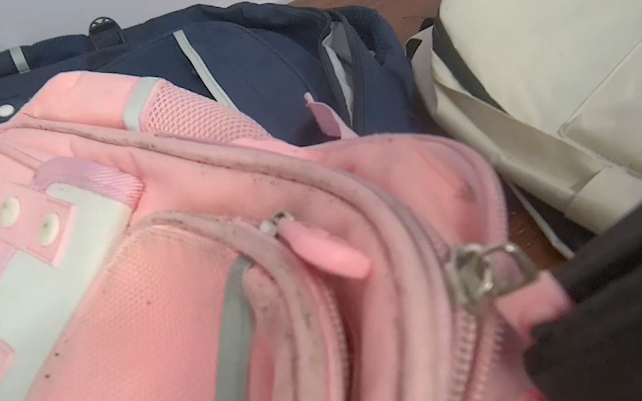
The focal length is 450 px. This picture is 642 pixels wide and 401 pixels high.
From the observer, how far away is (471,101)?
34.3cm

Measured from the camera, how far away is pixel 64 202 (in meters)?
0.18

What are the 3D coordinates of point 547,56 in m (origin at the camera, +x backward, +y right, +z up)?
(-0.350, 0.169, 0.100)

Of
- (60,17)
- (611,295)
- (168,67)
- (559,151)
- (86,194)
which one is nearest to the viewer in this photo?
(611,295)

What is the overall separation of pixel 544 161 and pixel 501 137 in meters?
0.03

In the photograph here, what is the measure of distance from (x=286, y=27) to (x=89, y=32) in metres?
0.21

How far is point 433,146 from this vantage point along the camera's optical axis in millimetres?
130

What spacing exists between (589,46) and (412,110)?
135mm

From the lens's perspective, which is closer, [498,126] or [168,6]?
[498,126]

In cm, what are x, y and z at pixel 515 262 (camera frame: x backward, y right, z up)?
(-9.0, 3.8, -1.2)

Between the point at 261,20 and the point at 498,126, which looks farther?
the point at 261,20

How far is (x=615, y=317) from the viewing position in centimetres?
6.8

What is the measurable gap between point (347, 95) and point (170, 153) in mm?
195

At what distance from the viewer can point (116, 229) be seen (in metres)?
0.17

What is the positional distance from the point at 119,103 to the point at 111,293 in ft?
0.28

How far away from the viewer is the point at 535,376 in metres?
0.08

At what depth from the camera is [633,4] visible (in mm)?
366

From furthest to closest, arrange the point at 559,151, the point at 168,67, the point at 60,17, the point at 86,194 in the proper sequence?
the point at 60,17
the point at 168,67
the point at 559,151
the point at 86,194

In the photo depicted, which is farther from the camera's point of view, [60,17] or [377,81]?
[60,17]

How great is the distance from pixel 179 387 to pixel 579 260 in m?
0.11

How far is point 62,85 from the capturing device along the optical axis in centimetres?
21.2

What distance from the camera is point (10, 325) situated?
16.3cm

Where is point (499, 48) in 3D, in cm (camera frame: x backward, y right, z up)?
(-35.3, 13.4, 10.7)
